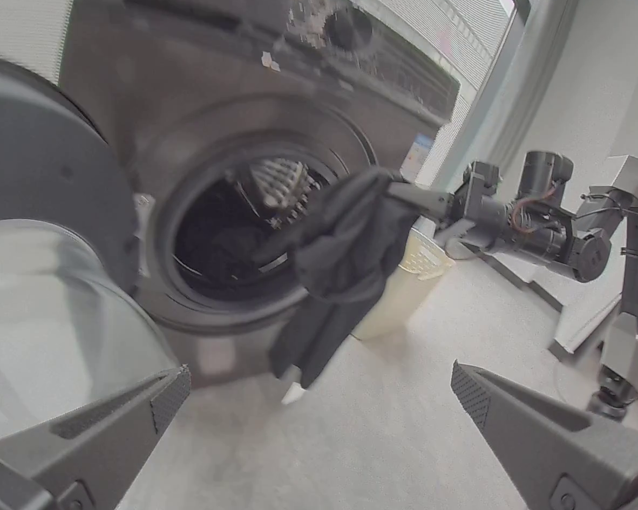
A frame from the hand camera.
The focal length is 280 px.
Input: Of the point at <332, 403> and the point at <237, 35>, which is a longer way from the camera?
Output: the point at <332, 403>
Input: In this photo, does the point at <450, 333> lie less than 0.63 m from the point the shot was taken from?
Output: no
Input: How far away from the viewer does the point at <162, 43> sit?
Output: approximately 0.20 m
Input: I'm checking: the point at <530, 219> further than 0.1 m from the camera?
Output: yes
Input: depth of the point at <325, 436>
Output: approximately 0.67 m
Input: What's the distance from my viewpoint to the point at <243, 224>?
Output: approximately 0.55 m
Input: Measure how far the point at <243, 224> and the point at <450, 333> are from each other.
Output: approximately 1.14 m
